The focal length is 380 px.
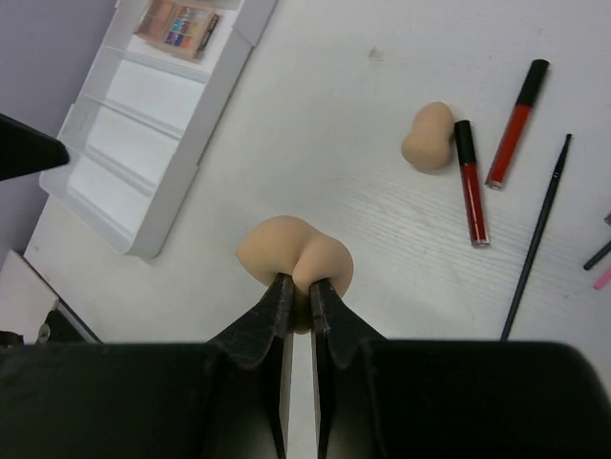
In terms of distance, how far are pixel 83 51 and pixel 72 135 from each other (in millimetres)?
154

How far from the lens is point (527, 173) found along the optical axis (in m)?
0.285

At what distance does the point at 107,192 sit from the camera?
21.30 inches

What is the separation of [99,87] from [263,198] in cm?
37.6

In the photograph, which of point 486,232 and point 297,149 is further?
point 297,149

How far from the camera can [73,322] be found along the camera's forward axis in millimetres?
518

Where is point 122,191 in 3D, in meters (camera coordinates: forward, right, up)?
(0.523, -0.251, 0.051)

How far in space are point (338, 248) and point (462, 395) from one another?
0.362 ft

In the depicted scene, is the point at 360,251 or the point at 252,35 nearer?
the point at 360,251

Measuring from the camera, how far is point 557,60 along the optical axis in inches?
11.37

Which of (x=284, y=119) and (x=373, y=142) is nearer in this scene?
(x=373, y=142)

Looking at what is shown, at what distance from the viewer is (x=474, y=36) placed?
0.324m

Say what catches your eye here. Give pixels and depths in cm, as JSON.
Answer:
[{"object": "white tray", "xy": [134, 158], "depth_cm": 52.4}, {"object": "peach sponge", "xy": [294, 256], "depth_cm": 13.8}, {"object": "eyeshadow palette", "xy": [181, 24], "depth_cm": 49.5}]

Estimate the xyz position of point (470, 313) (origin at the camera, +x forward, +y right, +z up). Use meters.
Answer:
(0.286, 0.128, -0.065)

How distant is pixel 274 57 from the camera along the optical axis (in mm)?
434

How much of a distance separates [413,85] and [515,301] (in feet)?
0.671

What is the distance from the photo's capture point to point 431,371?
0.105 feet

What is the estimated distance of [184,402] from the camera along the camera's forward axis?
0.037 m
